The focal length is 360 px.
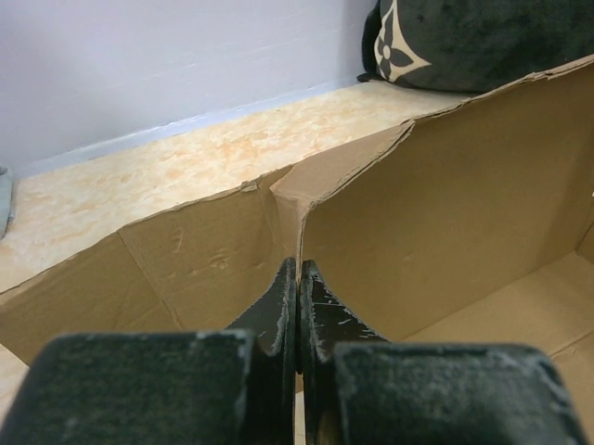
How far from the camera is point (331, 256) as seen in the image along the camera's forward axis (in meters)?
0.203

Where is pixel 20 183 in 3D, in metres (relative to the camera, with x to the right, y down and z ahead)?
(-0.427, -0.061, 0.545)

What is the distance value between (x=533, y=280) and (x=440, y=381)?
1.085 feet

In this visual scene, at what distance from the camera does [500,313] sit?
28.6 centimetres

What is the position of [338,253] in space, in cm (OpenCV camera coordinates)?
(2.1, 1.7, 20.4)

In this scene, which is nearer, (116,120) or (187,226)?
(187,226)

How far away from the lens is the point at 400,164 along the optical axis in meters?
0.190

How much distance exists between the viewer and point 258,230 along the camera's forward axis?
0.577ft

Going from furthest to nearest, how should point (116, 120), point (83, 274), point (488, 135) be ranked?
point (116, 120) > point (488, 135) > point (83, 274)

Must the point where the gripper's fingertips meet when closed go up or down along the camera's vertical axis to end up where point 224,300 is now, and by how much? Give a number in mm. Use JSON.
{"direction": "down", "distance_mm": 21}

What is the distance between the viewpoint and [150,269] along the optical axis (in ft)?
0.538

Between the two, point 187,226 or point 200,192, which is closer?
point 187,226

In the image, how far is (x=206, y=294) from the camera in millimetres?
183

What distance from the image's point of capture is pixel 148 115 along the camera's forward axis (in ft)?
1.953

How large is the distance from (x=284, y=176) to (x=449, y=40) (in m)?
0.431

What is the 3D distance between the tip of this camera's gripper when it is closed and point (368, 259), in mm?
79

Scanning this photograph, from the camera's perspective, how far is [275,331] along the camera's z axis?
7.9 centimetres

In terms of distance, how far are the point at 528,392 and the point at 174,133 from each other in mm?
632

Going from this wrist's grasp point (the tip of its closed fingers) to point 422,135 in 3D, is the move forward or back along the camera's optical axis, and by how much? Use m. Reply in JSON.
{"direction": "forward", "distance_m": 0.036}

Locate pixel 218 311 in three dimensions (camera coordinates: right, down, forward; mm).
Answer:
(-44, 46, 191)

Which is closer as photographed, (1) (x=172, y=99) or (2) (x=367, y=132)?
(2) (x=367, y=132)

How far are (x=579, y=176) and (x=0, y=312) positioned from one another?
0.346 metres

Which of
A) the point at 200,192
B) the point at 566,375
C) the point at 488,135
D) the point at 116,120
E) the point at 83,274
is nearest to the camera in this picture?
the point at 83,274

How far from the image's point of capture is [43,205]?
492 mm

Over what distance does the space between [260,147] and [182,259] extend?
0.380 m

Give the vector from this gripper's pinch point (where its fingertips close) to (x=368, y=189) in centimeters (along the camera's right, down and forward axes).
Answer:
(3.4, -3.7, 4.1)

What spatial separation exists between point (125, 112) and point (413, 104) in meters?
0.458
